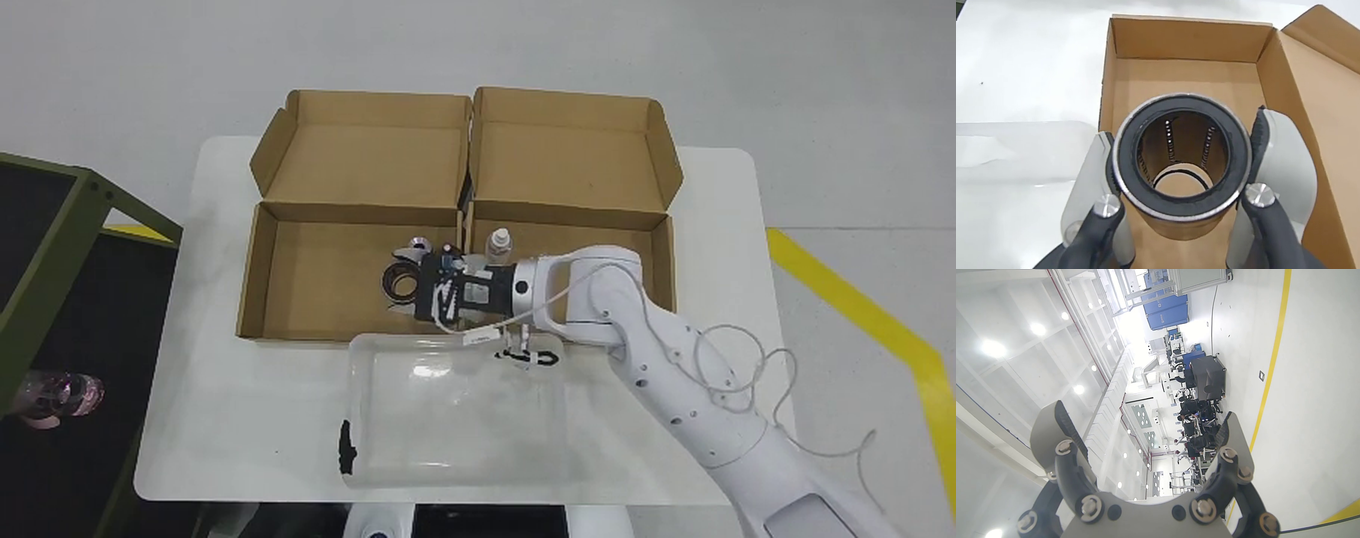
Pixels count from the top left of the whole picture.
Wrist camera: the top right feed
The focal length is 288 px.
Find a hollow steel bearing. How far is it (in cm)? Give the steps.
Position in the image: (1181, 206)
Opposite edges: (1132, 111), (1229, 208)
Span in the image = √((1229 − 1132)² + (208 − 111)²) = 137 px
Real span ≈ 5.2 cm
Depth = focal length × real span / span in the image = 288 × 5.2 / 137 = 10.9 cm
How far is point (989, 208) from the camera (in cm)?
28.2
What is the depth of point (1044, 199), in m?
0.294
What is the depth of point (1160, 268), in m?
0.272
